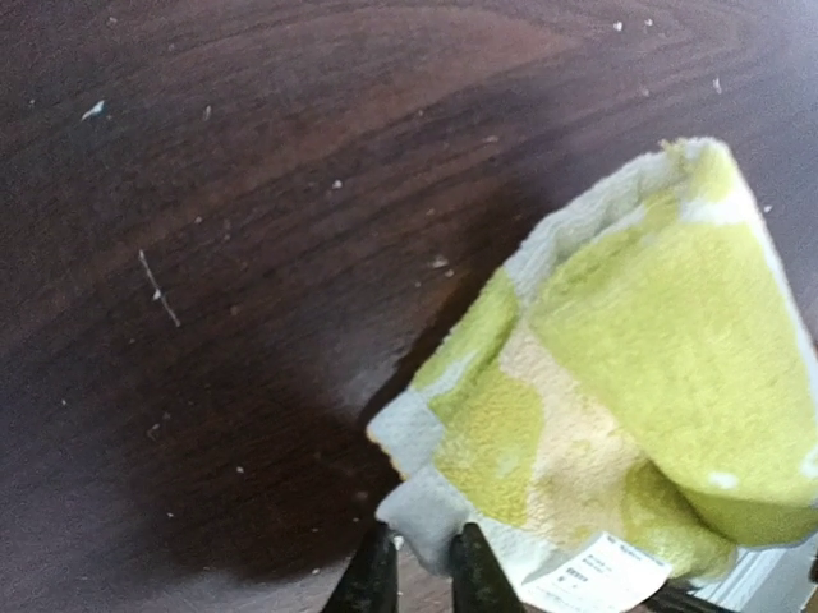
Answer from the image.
Vertical direction in the photo, the lime-green towel located at x=620, y=390 to the white care label located at x=609, y=577: down.
Best lateral move for the gripper to clear the white care label located at x=609, y=577: left.
Keeping the gripper fixed, to line up with it the lime-green towel located at x=620, y=390 would have to be pushed in this view to the left.
